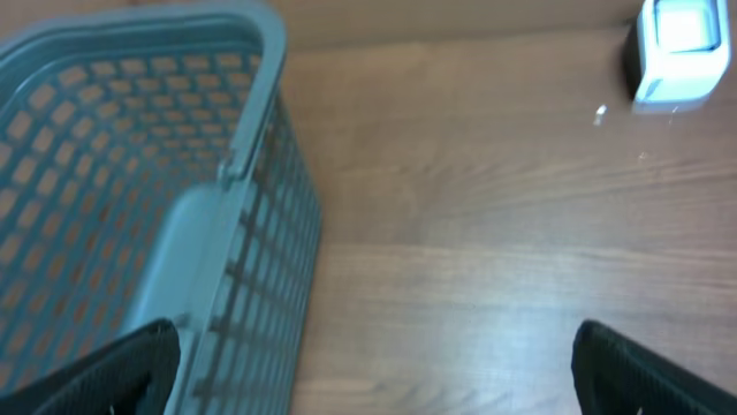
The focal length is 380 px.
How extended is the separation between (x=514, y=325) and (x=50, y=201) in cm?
51.5

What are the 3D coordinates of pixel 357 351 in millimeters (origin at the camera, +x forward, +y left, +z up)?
(433, 15, -165)

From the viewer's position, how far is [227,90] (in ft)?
1.25

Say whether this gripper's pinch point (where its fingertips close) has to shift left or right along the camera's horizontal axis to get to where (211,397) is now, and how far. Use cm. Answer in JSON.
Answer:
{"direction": "left", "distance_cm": 9.9}

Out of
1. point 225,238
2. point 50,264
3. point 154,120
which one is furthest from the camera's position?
point 154,120

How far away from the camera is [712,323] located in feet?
1.25

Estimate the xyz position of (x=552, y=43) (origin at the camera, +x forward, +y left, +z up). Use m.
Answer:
(0.594, -0.291, 0.265)

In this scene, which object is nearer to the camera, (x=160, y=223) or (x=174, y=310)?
(x=174, y=310)

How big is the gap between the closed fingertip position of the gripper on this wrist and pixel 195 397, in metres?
0.17

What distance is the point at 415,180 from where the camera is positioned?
524 millimetres

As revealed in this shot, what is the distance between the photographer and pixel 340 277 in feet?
1.57

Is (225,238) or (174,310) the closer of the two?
(225,238)

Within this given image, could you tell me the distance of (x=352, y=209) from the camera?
1.708 feet

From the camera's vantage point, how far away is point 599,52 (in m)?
0.57

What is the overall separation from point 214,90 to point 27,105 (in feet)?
0.59

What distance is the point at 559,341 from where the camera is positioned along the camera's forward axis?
0.40 m

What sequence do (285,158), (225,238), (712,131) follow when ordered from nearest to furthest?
(225,238)
(285,158)
(712,131)

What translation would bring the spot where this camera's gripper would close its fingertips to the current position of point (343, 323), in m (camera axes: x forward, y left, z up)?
(0.356, 0.031, -0.104)

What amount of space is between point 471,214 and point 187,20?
1.227 feet

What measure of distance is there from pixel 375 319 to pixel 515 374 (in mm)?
161

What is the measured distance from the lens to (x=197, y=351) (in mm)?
200

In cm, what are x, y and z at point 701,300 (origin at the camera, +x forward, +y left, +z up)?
(39.2, -35.1, -9.7)

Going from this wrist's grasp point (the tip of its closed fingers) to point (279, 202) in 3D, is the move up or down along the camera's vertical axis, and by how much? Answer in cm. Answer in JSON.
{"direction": "up", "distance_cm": 3.9}

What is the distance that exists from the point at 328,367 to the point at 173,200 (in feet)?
1.07

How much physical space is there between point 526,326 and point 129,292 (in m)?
0.49

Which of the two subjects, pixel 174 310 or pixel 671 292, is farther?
pixel 174 310

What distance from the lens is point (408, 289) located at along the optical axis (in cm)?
45.5
